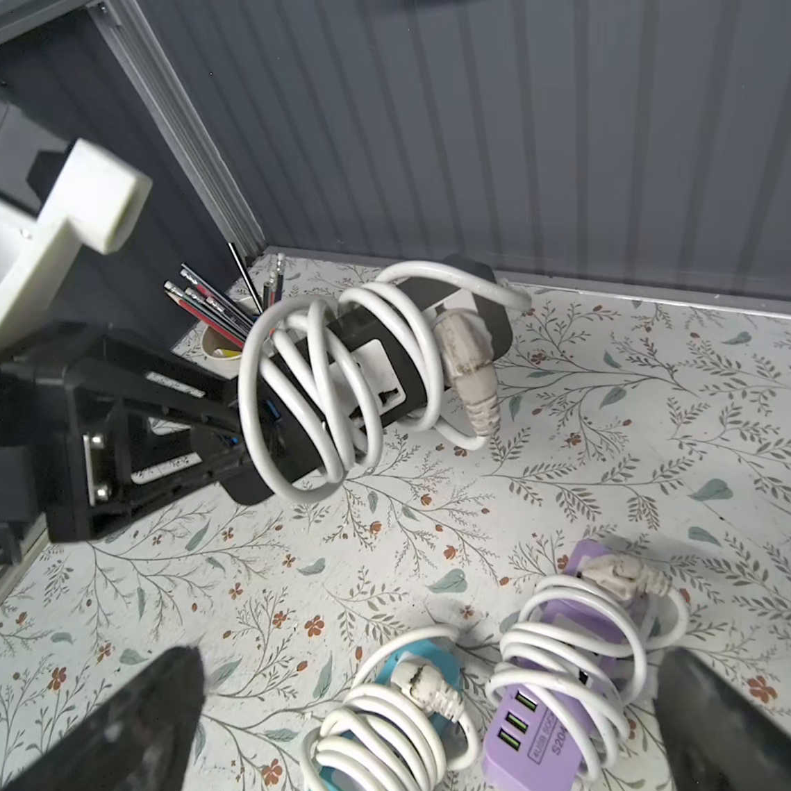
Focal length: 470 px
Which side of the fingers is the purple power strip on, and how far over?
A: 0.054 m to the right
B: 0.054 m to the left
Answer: A
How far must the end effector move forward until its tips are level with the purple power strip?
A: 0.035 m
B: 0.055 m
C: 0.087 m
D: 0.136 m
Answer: C
